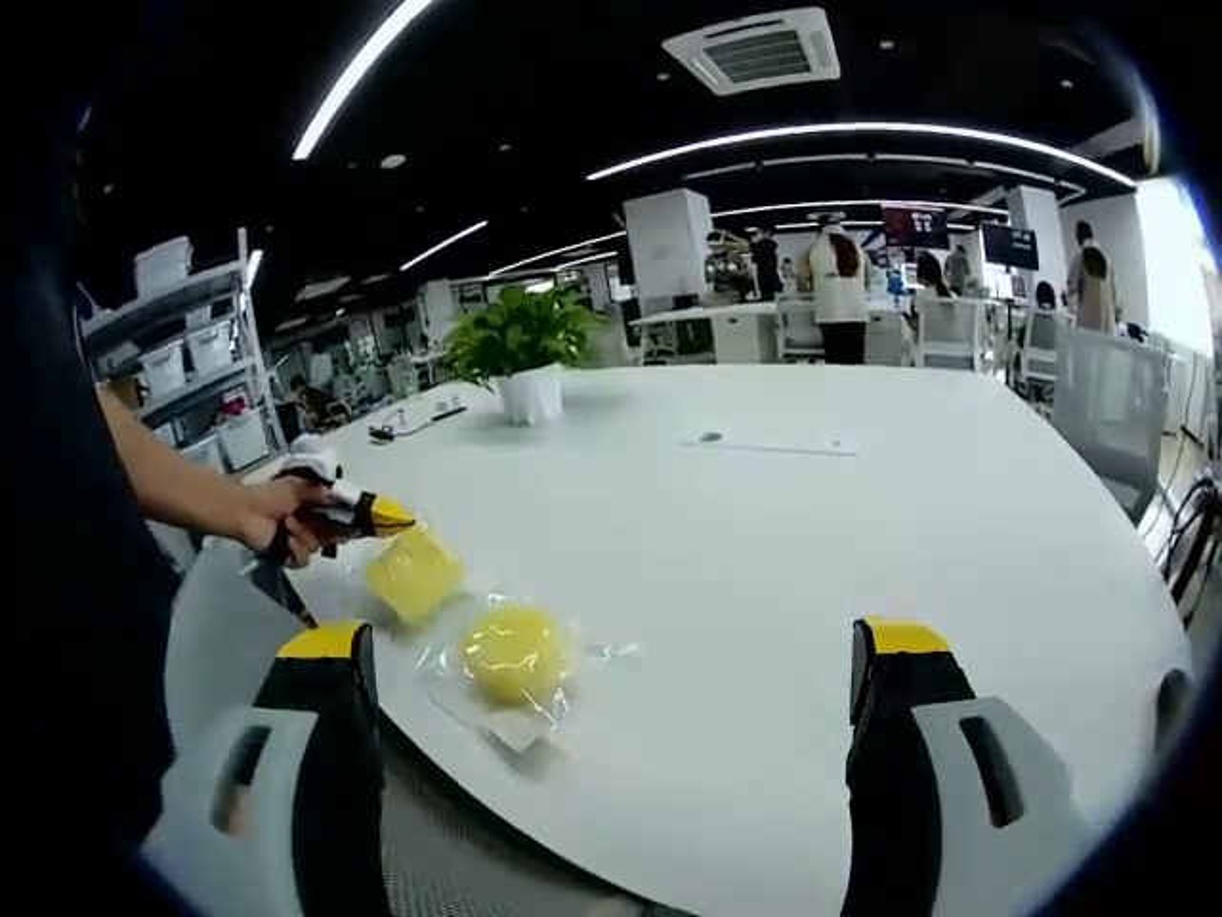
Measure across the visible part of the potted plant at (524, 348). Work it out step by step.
True size ≈ 29.4 cm
Edges: (492, 389), (572, 289)
Size in pixels = √((572 − 492)² + (389 − 289)²) = 128 px
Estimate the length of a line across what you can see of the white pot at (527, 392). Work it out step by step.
True size ≈ 13.4 cm
Edges: (504, 404), (560, 391)
Size in pixels = √((560 − 504)² + (404 − 391)²) = 57 px
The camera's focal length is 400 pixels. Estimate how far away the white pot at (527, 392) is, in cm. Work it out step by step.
Distance from the camera = focal length × true size ÷ size in pixels = 400 × 13.4 ÷ 57 = 94.0 cm
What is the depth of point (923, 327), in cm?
183.8
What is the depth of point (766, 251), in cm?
351.6
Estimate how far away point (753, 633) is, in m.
0.279
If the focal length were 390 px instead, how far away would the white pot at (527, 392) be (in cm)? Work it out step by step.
Distance from the camera = focal length × true size ÷ size in pixels = 390 × 13.4 ÷ 57 = 91.7 cm
